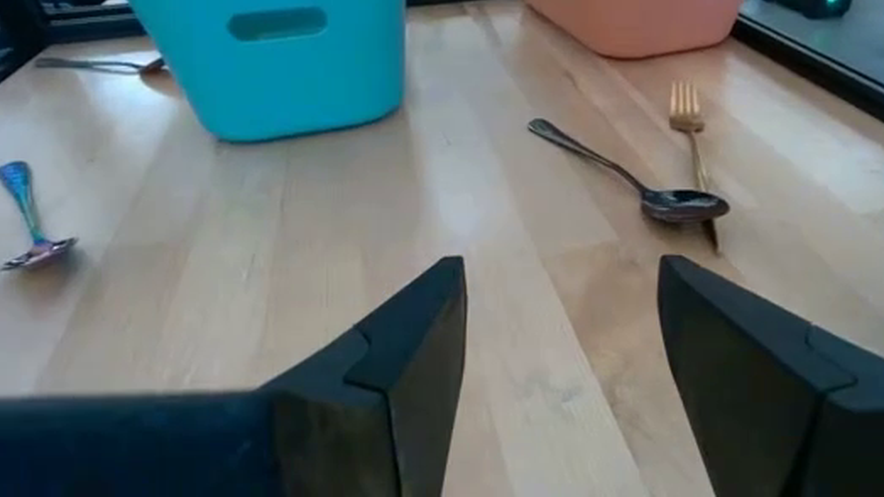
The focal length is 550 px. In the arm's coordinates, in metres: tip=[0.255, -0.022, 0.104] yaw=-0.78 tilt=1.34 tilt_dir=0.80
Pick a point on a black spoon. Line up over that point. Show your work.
Black spoon: at (670, 207)
Where the gripper would land: below the picture
Error right in the picture ≈ 0.076 m
Error up in the picture ≈ 0.166 m
Picture right, in the arm's axes = (cos(yaw), sin(yaw)) = (cos(-0.78), sin(-0.78)) = (0.711, -0.703)
Picture up, in the arm's axes = (-sin(yaw), cos(yaw)) = (0.703, 0.711)
Move = error right × picture right + error up × picture up = 0.076 × (0.711, -0.703) + 0.166 × (0.703, 0.711) = (0.171, 0.065) m
Goal = tip + move = (0.255, -0.022) + (0.171, 0.065) = (0.426, 0.043) m
Length of the move = √(0.171² + 0.065²) = 0.183 m
Already lined up (within 0.02 m)? 0.183 ≥ 0.02, so no
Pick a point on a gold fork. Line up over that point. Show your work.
Gold fork: at (685, 109)
Where the gripper would land: below the picture
Error right in the picture ≈ 0.118 m
Error up in the picture ≈ 0.297 m
Picture right, in the arm's axes = (cos(yaw), sin(yaw)) = (cos(-0.78), sin(-0.78)) = (0.711, -0.703)
Picture up, in the arm's axes = (-sin(yaw), cos(yaw)) = (0.703, 0.711)
Move = error right × picture right + error up × picture up = 0.118 × (0.711, -0.703) + 0.297 × (0.703, 0.711) = (0.293, 0.128) m
Goal = tip + move = (0.255, -0.022) + (0.293, 0.128) = (0.548, 0.106) m
Length of the move = √(0.293² + 0.128²) = 0.320 m
Already lined up (within 0.02 m)? 0.320 ≥ 0.02, so no
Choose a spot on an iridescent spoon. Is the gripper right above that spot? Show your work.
Iridescent spoon: at (12, 173)
Where the gripper would land: below the picture
Error right in the picture ≈ -0.354 m
Error up in the picture ≈ 0.235 m
Picture right, in the arm's axes = (cos(yaw), sin(yaw)) = (cos(-0.78), sin(-0.78)) = (0.711, -0.703)
Picture up, in the arm's axes = (-sin(yaw), cos(yaw)) = (0.703, 0.711)
Move = error right × picture right + error up × picture up = -0.354 × (0.711, -0.703) + 0.235 × (0.703, 0.711) = (-0.086, 0.416) m
Goal = tip + move = (0.255, -0.022) + (-0.086, 0.416) = (0.169, 0.394) m
Length of the move = √((-0.086)² + 0.416²) = 0.425 m
Lined up (within 0.02 m)? 0.425 ≥ 0.02, so no
